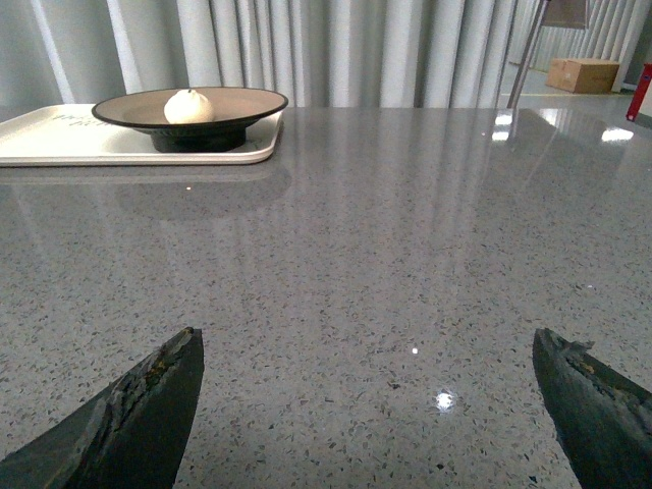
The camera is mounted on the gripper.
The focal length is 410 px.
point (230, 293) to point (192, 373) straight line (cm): 15.5
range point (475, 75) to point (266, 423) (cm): 69.2
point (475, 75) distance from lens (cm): 68.4
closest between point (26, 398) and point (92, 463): point (92, 463)
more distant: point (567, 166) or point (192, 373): point (567, 166)
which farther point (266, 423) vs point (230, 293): point (230, 293)
